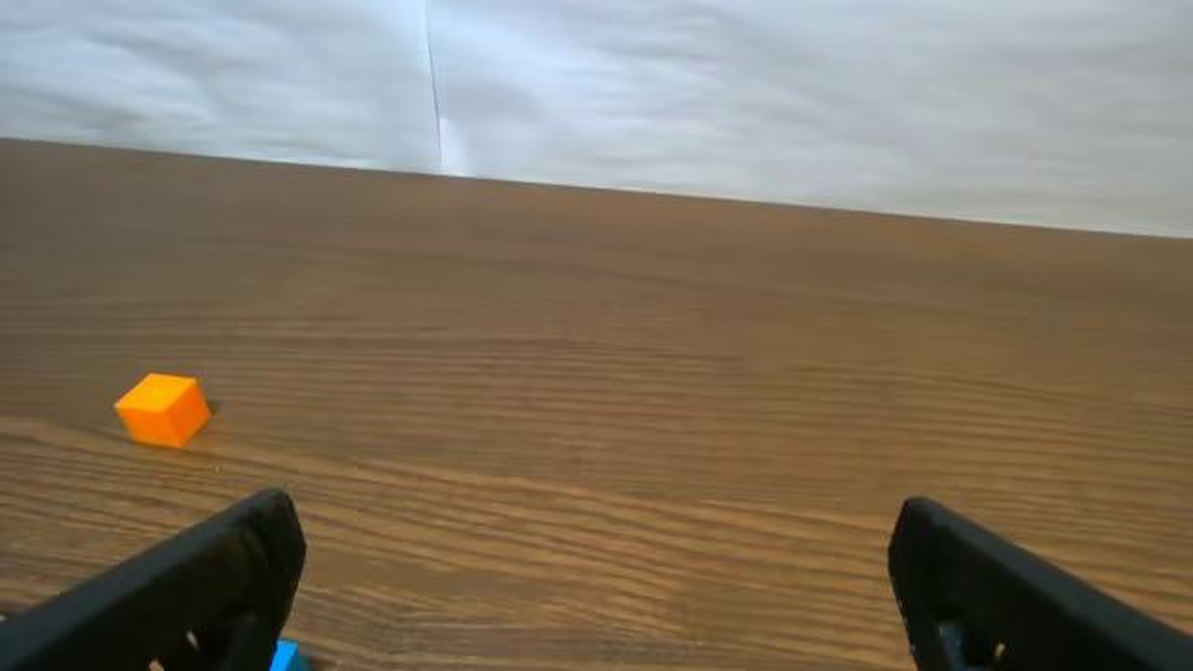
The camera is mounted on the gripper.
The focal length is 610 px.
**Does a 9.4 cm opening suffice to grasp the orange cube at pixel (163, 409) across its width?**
yes

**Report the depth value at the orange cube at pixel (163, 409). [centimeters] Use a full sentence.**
The z-distance from the camera to the orange cube at pixel (163, 409) is 30.6 cm.

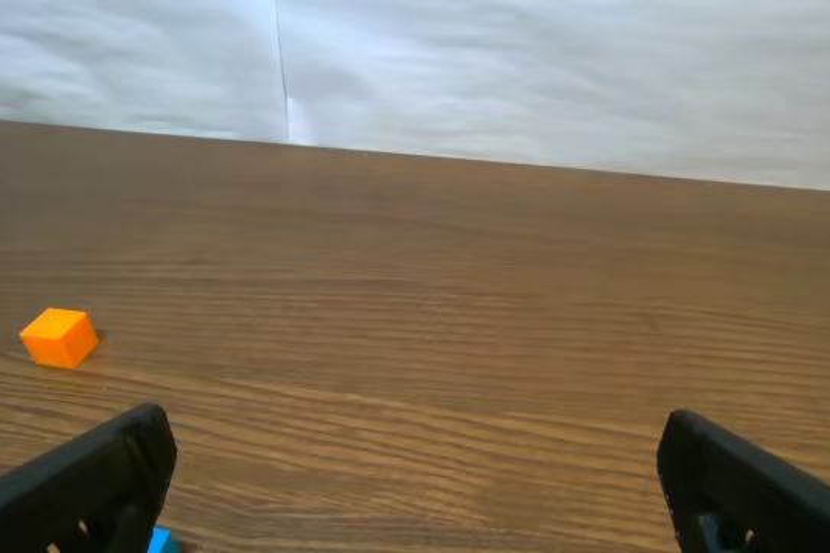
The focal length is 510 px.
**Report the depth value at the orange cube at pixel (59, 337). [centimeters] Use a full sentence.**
The z-distance from the camera to the orange cube at pixel (59, 337) is 30.6 cm.

